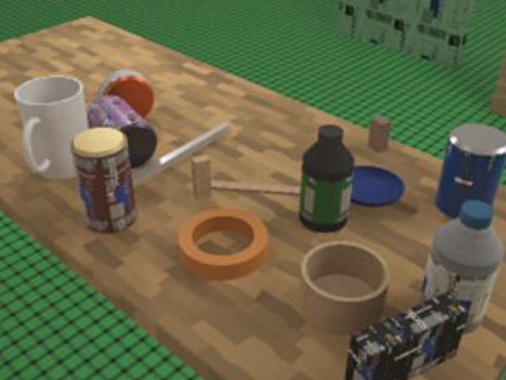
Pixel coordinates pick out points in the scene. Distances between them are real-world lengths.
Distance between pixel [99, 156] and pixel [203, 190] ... 172 millimeters
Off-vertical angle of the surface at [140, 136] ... 0°
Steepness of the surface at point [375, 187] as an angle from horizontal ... 0°
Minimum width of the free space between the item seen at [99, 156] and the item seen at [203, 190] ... 83 millimeters
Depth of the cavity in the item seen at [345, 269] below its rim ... 45 millimeters
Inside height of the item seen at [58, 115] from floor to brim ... 119 millimeters
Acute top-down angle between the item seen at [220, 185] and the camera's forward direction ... 83°
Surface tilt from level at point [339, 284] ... 1°
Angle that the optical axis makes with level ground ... 35°
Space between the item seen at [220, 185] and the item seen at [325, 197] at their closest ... 22 millimeters
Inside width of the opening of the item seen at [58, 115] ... 85 millimeters
